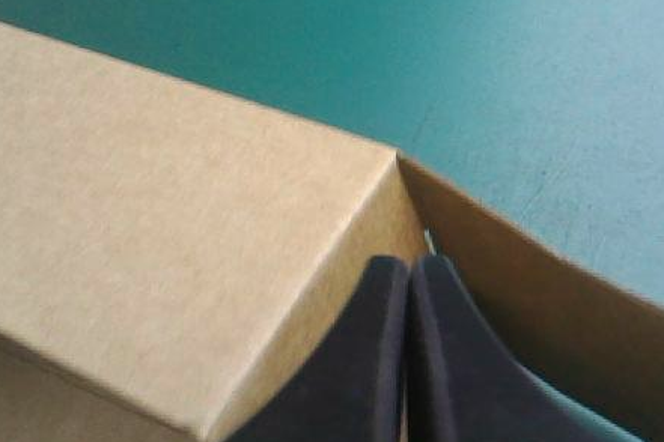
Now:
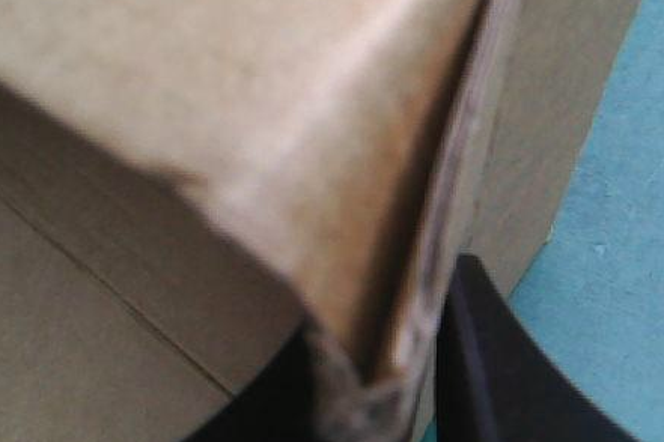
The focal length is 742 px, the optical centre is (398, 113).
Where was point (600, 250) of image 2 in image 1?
hidden
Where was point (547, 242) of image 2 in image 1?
hidden
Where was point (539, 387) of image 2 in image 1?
on the gripper
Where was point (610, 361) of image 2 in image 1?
hidden
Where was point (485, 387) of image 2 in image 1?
on the gripper
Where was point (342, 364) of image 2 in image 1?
on the gripper
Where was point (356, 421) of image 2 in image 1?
on the gripper
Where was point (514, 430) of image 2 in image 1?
on the gripper
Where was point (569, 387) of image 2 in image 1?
on the gripper
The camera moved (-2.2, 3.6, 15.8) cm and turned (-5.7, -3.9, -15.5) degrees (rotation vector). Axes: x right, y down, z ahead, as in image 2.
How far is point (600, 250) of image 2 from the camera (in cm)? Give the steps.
In image 1: hidden, so can't triangulate
Estimated depth ≈ 23.7 cm
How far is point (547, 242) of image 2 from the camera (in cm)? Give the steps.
In image 1: hidden, so can't triangulate
Estimated depth ≈ 23.9 cm
